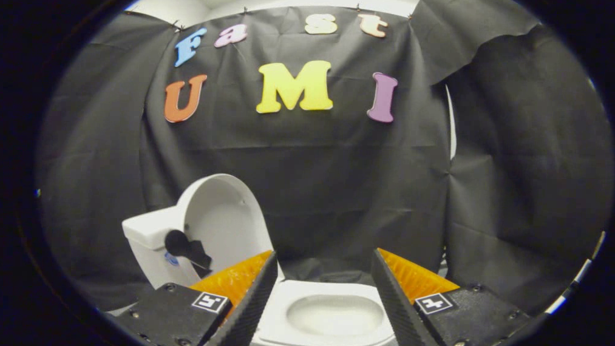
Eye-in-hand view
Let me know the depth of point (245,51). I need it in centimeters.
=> 91.8
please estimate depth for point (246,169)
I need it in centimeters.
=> 105.4
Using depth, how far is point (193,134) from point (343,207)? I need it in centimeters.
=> 102.3
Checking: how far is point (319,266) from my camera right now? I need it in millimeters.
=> 1144
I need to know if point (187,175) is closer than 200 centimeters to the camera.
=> yes
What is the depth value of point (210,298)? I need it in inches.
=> 2.8
